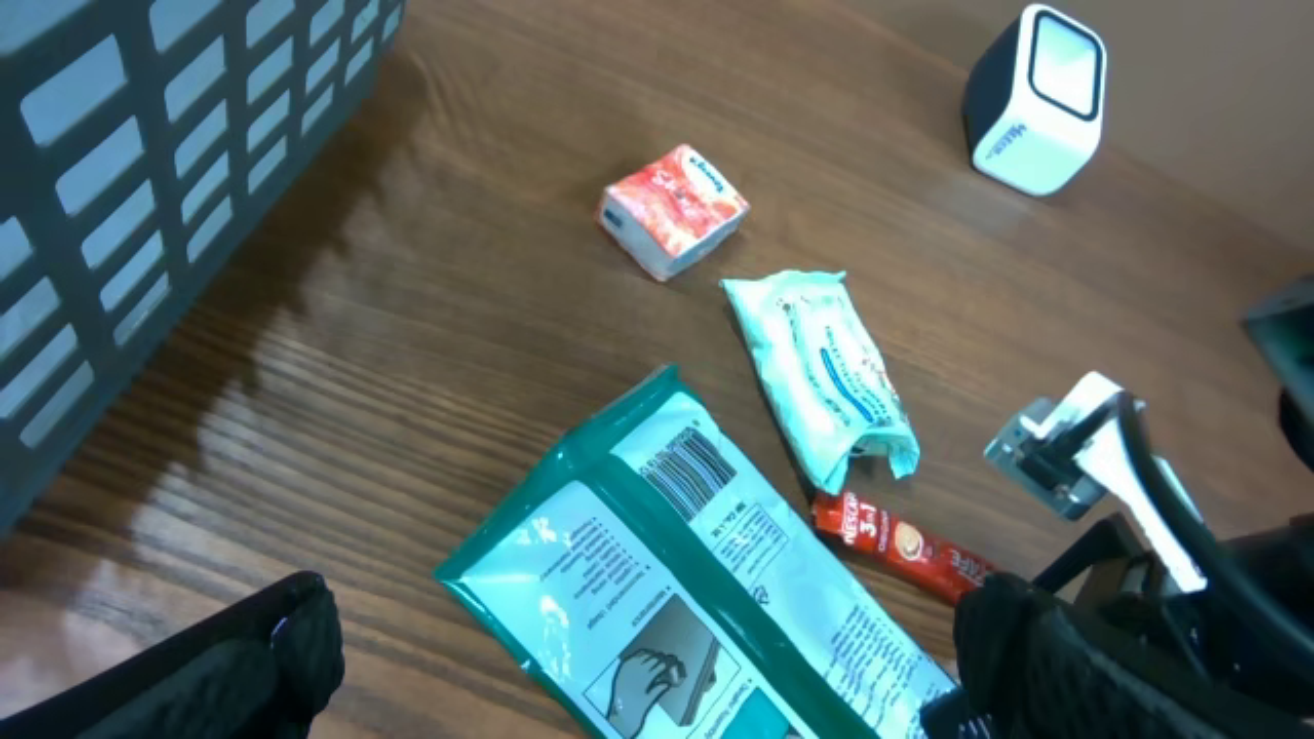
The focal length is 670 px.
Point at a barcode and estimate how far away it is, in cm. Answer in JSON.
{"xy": [686, 471], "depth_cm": 30.0}
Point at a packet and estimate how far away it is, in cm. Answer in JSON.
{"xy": [660, 592], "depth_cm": 27.1}
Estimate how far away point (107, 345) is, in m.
0.214
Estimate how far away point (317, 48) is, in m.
0.251
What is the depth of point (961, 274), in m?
0.472
